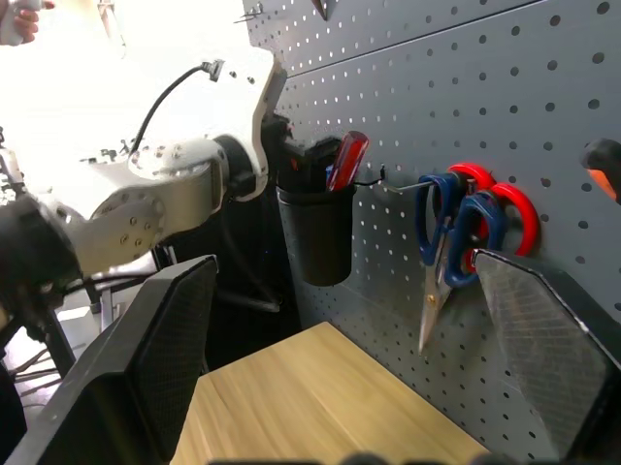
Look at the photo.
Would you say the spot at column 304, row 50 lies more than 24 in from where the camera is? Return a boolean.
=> false
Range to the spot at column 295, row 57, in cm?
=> 48.3 cm
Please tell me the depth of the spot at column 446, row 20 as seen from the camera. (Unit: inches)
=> 10.7 in
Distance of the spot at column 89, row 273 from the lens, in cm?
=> 23.0 cm
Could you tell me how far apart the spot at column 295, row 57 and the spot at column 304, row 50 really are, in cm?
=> 2.5 cm
